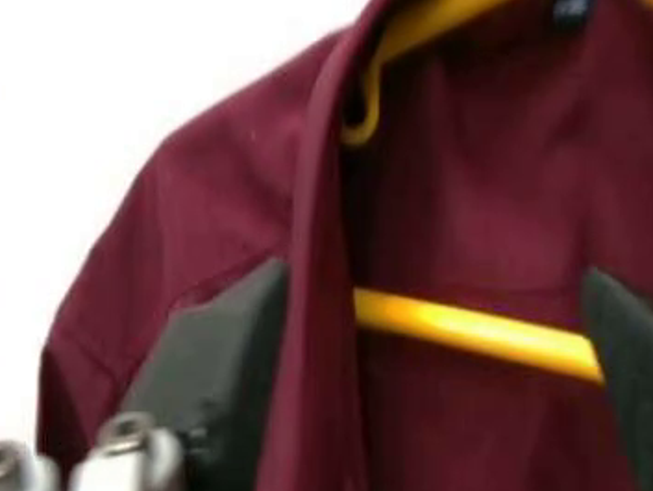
please estimate depth for point <80, 2>
1: 49 centimetres
2: 91 centimetres
-> 1
Taking depth into account, what's the distance between point <80, 173> and point <80, 2>?
1: 10 centimetres
2: 6 centimetres
-> 1
For this image, determine the depth of point <80, 173>.
1: 72 centimetres
2: 51 centimetres
-> 2
Length of the straight line joining point <141, 139> and point <165, 112>?
1: 3 centimetres
2: 5 centimetres
-> 1
What's the camera depth reading for point <121, 93>?
1: 18 centimetres
2: 51 centimetres
3: 30 centimetres
-> 2
the depth at point <98, 113>?
1: 89 centimetres
2: 29 centimetres
3: 51 centimetres
-> 3
What's the distance to point <78, 60> from the camera position?
1: 49 centimetres
2: 85 centimetres
-> 1
